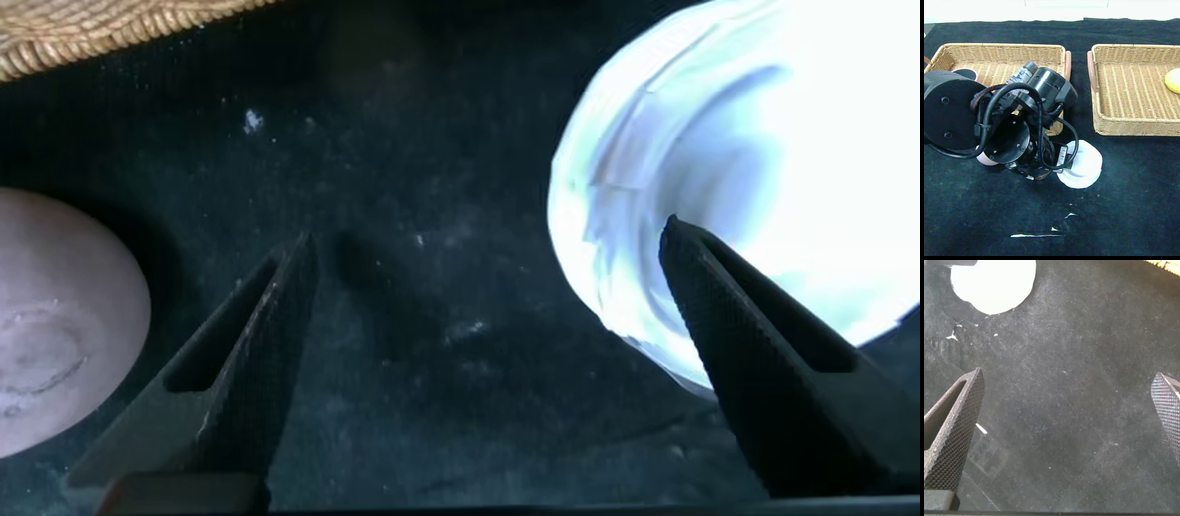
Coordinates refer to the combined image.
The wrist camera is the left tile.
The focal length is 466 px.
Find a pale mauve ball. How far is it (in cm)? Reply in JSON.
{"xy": [58, 329], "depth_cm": 10.7}
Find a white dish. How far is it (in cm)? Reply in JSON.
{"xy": [748, 187], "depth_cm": 12.7}
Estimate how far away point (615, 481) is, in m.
0.179
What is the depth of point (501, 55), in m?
0.124
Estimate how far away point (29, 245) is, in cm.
10.6
